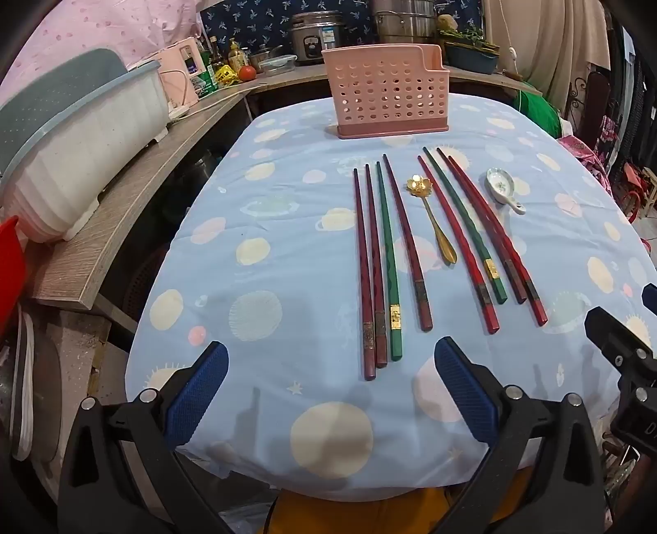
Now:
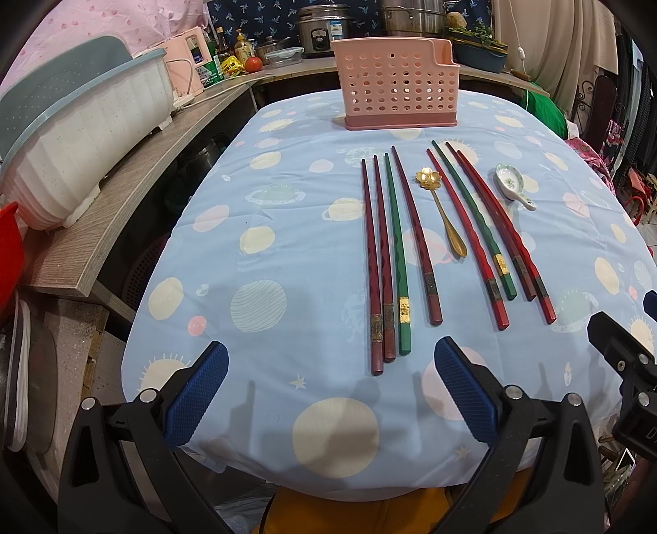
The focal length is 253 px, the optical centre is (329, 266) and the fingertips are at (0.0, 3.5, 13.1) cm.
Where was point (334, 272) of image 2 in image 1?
[327, 282]
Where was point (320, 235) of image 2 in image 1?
[313, 246]
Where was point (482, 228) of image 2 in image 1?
[473, 234]
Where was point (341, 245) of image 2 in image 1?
[333, 255]
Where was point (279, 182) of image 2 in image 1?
[273, 193]
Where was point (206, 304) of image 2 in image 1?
[205, 315]
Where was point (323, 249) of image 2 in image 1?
[316, 260]
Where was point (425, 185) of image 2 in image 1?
[415, 193]
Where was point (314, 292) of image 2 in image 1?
[309, 301]
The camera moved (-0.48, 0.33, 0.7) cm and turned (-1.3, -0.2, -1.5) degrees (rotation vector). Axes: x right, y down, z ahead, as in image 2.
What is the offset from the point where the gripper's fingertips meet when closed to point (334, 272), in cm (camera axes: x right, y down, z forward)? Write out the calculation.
In image 1: (327, 282)
Lens distortion: small
Without the rotation = (327, 282) rotated by (1.3, 0.2, 1.5) degrees = (328, 276)
Disparity in x = 328 - 334 = -6 px, too small to triangulate
Depth by eye ~ 19.6 cm
Right of the camera = (x - centre x) * depth / focal length = (334 - 329) * 19.6 / 253 = 0.4 cm
Down from the camera = (y - centre y) * depth / focal length = (272 - 266) * 19.6 / 253 = 0.5 cm
From the fingertips = (right, down, depth) - fingertips = (0.4, 0.5, 19.6) - (0.0, 3.5, 13.1) = (0.4, -3.0, 6.5) cm
Between the fingers? no
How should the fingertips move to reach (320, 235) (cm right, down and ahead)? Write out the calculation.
In image 1: (313, 246)
Lens distortion: small
Without the rotation = (313, 246) rotated by (1.3, 0.2, 1.5) degrees = (314, 240)
Disparity in x = 314 - 320 = -6 px, too small to triangulate
Depth by eye ~ 22.1 cm
Right of the camera = (x - centre x) * depth / focal length = (320 - 329) * 22.1 / 253 = -0.8 cm
Down from the camera = (y - centre y) * depth / focal length = (235 - 266) * 22.1 / 253 = -2.7 cm
From the fingertips = (right, down, depth) - fingertips = (-0.8, -2.7, 22.1) - (0.0, 3.5, 13.1) = (-0.8, -6.2, 9.0) cm
Between the fingers? no
